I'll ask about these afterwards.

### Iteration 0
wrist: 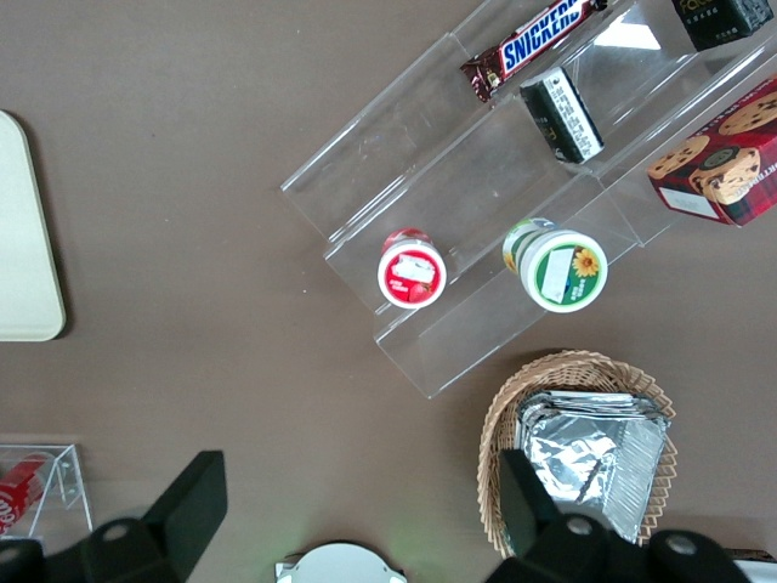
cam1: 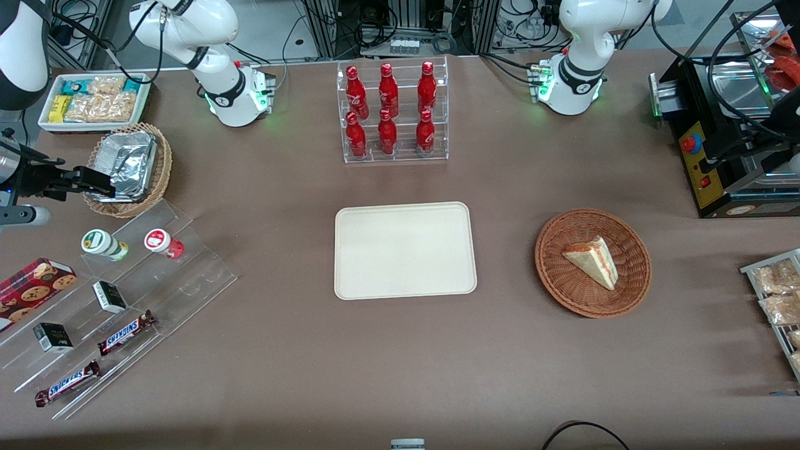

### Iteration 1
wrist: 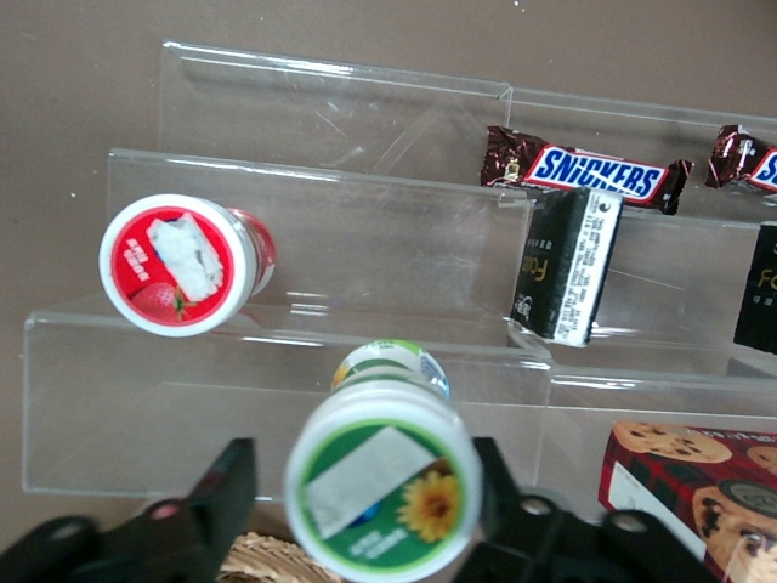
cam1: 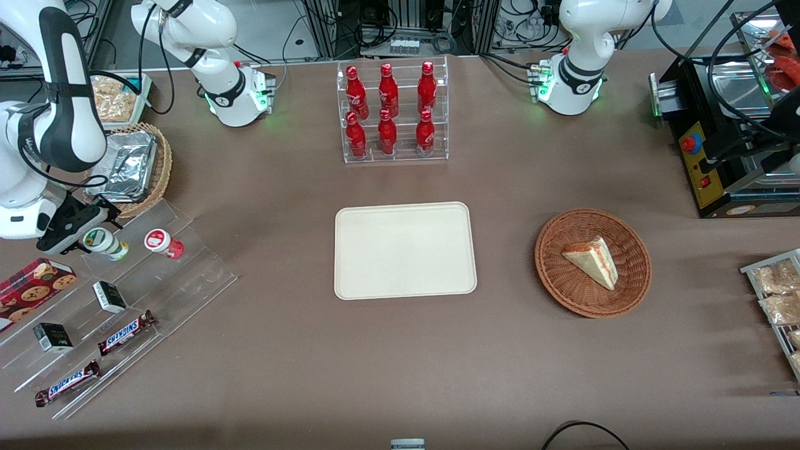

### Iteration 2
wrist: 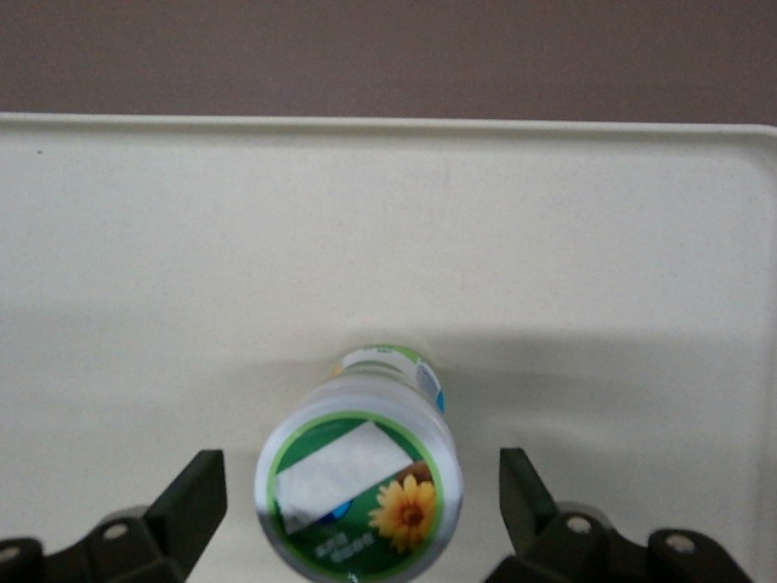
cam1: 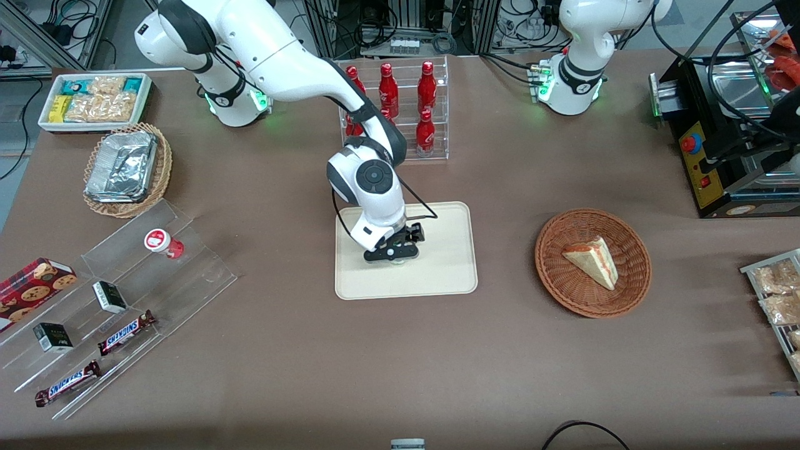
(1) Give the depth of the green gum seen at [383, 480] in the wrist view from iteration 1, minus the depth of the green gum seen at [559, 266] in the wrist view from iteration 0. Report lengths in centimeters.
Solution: -18.4
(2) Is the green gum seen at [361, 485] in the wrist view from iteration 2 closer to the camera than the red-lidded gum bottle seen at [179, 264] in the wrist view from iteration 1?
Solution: yes
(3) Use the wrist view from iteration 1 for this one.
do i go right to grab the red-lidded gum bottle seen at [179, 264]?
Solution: no
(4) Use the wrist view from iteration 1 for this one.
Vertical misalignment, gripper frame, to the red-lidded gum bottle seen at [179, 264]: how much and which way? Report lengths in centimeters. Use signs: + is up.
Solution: 6.1
